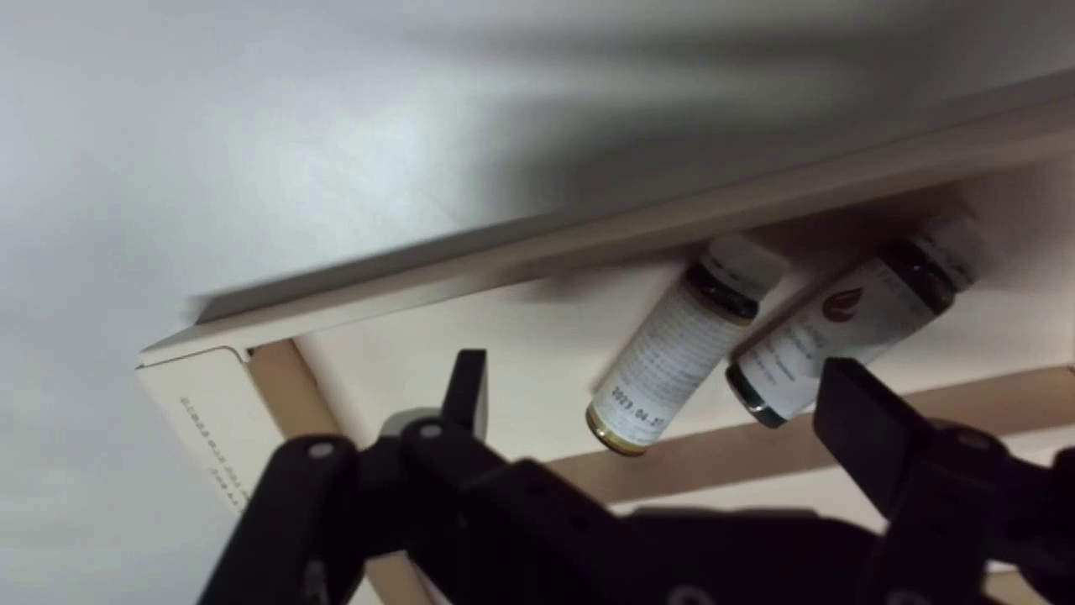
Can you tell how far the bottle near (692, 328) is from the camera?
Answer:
Depth: 17.8 centimetres.
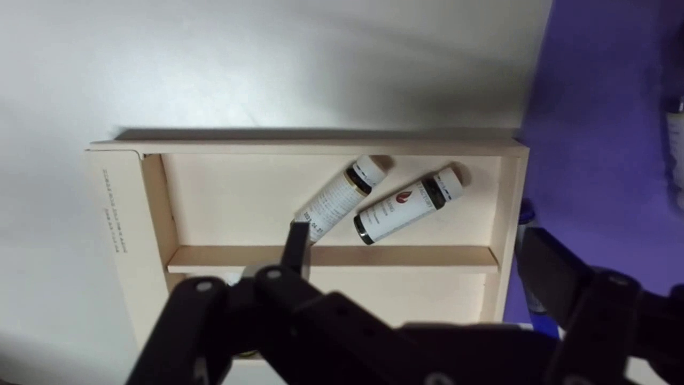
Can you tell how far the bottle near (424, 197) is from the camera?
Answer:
Depth: 26.7 centimetres.
